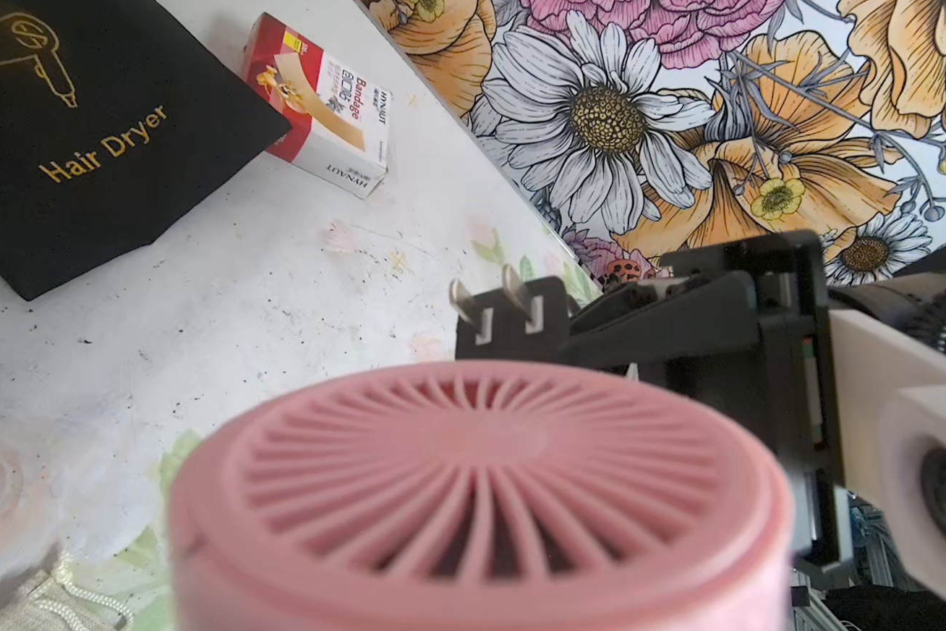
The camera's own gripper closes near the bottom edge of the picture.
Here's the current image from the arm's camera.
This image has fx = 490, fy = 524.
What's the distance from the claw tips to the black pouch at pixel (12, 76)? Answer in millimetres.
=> approx. 439 mm
